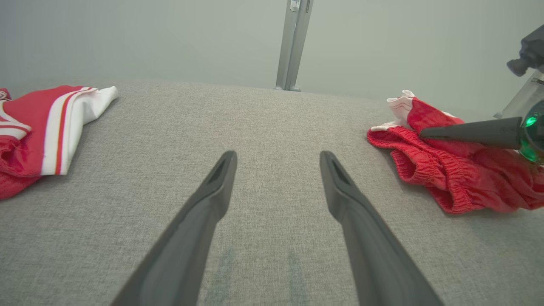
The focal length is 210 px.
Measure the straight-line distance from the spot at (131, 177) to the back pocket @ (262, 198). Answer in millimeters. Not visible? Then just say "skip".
skip

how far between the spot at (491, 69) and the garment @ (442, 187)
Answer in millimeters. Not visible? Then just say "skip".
915 mm

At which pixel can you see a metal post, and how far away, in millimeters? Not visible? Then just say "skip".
(293, 43), 638 mm

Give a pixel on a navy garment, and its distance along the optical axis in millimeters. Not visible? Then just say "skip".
skip

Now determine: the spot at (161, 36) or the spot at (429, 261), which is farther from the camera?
The spot at (161, 36)

